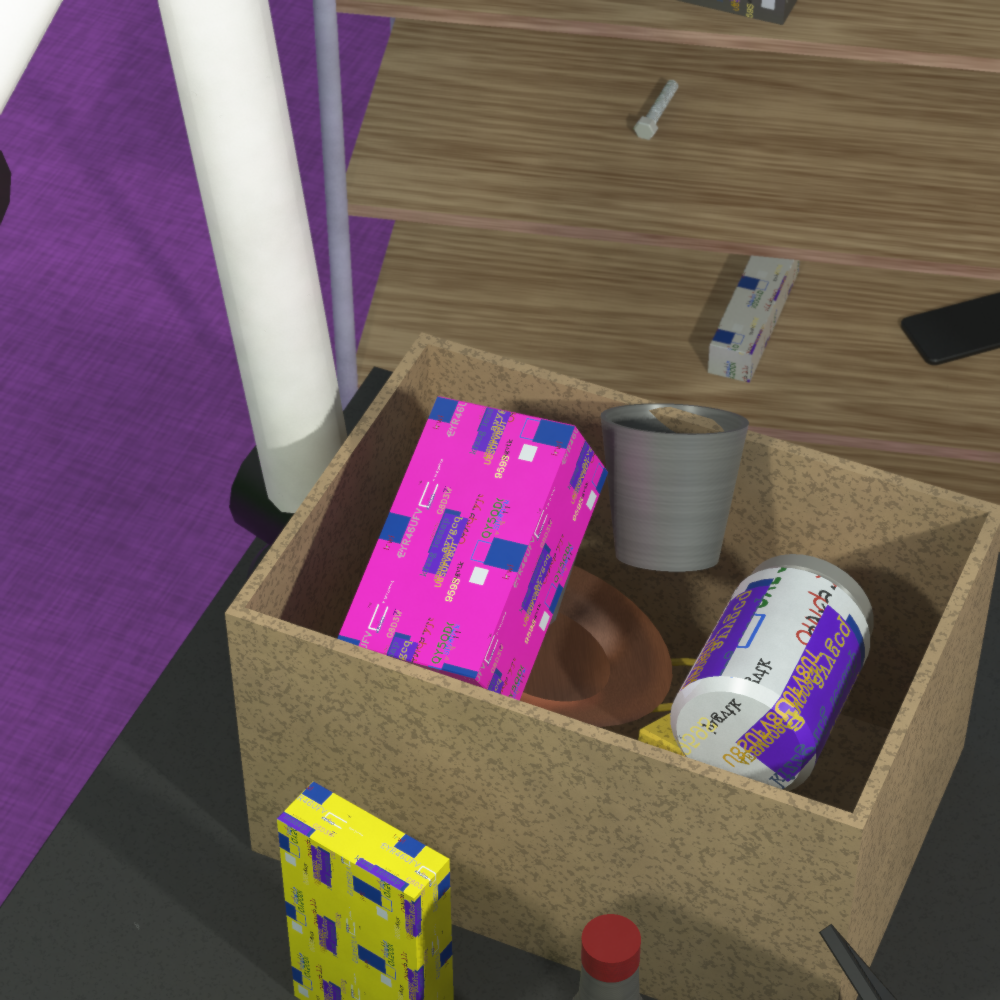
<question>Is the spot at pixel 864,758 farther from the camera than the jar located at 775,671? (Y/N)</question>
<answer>Y</answer>
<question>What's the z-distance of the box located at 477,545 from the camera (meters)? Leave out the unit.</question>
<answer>1.55</answer>
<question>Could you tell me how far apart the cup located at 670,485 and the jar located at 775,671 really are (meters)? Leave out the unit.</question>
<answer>0.14</answer>
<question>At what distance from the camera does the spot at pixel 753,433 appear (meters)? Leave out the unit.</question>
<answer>1.66</answer>
